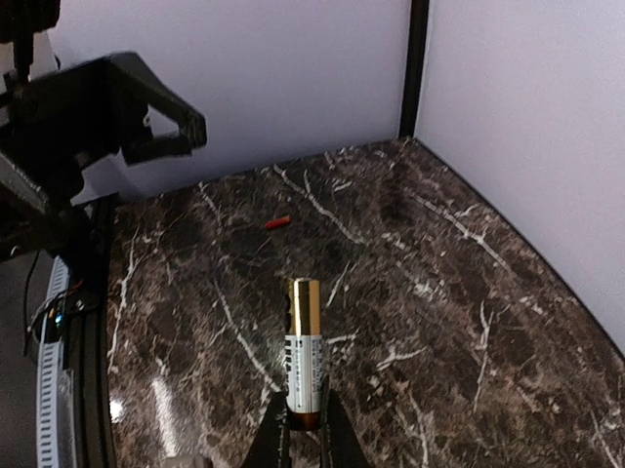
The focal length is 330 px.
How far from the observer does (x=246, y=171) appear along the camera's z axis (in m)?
0.690

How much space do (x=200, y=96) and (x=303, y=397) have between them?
0.639 m

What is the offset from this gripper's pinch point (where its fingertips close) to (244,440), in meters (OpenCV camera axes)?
(-0.066, 0.178, 0.228)

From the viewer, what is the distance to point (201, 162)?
2.261ft

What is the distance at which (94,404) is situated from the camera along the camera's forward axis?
33.8cm

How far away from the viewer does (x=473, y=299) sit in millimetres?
442

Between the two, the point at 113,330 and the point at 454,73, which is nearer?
the point at 113,330

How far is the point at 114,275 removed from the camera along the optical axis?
495 millimetres

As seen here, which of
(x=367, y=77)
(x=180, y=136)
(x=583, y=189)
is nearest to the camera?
(x=180, y=136)

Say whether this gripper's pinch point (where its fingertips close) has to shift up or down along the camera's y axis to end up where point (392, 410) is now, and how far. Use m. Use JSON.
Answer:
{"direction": "down", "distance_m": 0.151}

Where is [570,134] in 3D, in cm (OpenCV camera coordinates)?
(42.5, -16.0, 39.7)

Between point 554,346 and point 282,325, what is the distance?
39.6 centimetres

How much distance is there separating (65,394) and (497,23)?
2.981 feet

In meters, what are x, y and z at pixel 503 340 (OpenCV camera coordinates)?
(0.276, 0.146, 0.389)

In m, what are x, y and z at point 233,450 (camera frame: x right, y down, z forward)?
(-0.077, 0.239, 0.312)

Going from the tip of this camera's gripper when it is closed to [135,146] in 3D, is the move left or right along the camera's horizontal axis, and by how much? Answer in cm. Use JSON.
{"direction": "left", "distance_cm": 9.5}

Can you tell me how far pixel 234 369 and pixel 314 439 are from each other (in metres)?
0.131

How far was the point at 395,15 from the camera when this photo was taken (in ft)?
2.020

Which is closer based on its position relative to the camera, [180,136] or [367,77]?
[180,136]

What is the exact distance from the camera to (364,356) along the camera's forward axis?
393 millimetres

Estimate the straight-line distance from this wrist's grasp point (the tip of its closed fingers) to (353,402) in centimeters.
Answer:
30.0

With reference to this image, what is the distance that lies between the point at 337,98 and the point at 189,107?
2.119ft

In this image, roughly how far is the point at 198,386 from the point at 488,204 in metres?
0.601

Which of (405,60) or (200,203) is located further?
(405,60)

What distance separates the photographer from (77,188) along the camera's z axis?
16.0cm

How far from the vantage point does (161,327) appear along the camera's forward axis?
427 mm

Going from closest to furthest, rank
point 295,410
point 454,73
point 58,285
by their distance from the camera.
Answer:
1. point 295,410
2. point 58,285
3. point 454,73
